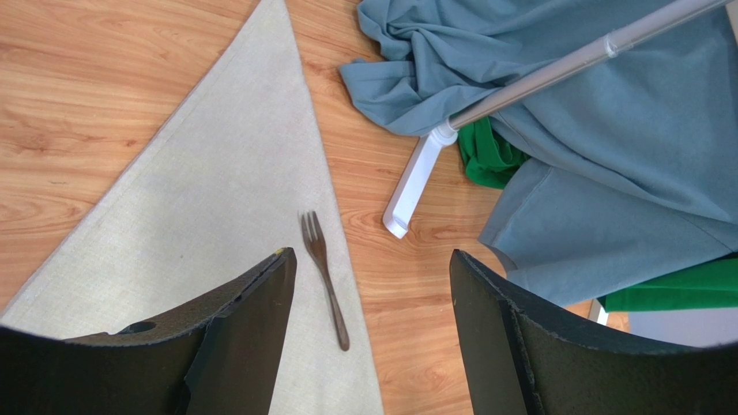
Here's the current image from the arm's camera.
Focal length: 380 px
1. How far do I shift left or right to line up with the fork located at (325, 281)?
57 mm to the left
2. I need the approach-axis distance from the fingertips to the fork located at (325, 281).
135 mm
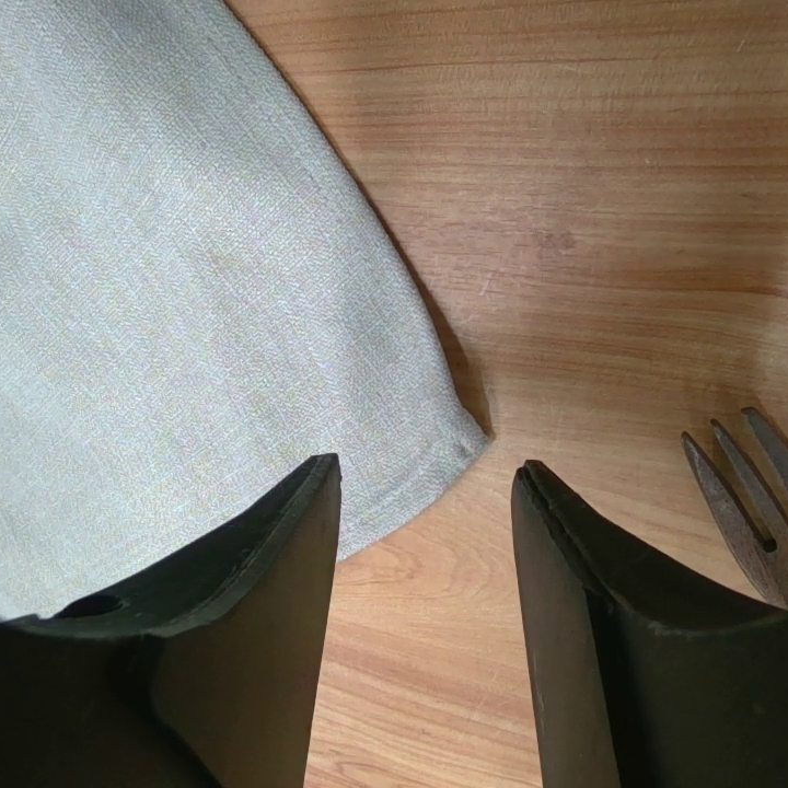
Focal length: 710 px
3. How far do I shift left or right to line up with the napkin located at (96, 329)?
105 mm to the left
4. I need the approach-axis distance from the fingertips to the napkin located at (96, 329).
77 mm
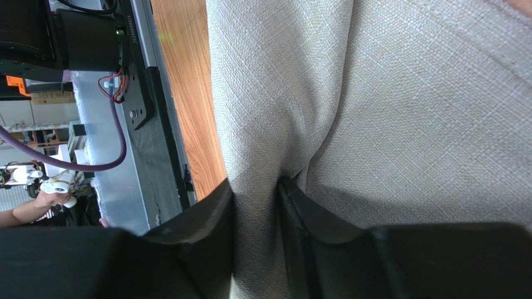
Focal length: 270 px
5. How far do I shift left or right to line up with the napkin located at (374, 94)?
46 mm to the right
